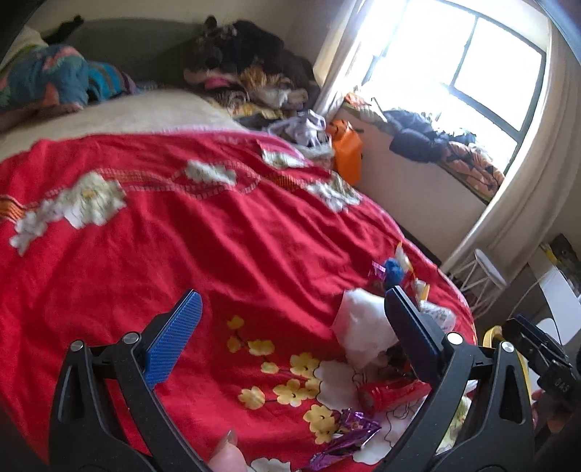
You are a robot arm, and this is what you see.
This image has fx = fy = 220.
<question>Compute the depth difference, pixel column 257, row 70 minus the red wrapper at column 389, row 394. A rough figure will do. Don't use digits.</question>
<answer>One thousand one hundred three millimetres.</answer>
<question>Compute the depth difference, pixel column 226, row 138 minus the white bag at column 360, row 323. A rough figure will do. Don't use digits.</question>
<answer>Three hundred eighty-six millimetres.</answer>
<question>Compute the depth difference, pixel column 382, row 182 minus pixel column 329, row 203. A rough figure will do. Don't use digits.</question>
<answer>One thousand one hundred sixty-eight millimetres.</answer>
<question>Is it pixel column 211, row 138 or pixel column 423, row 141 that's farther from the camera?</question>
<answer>Pixel column 423, row 141.</answer>
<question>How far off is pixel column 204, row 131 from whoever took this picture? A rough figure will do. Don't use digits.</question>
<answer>Five hundred sixty-three millimetres.</answer>
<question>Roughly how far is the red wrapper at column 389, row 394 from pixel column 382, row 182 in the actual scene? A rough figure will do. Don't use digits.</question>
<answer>One thousand six hundred eighty-six millimetres.</answer>
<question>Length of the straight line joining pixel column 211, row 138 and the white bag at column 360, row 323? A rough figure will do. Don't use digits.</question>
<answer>Five hundred sixty millimetres.</answer>
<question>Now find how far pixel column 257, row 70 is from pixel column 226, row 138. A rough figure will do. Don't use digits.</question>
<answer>One thousand ninety-nine millimetres.</answer>
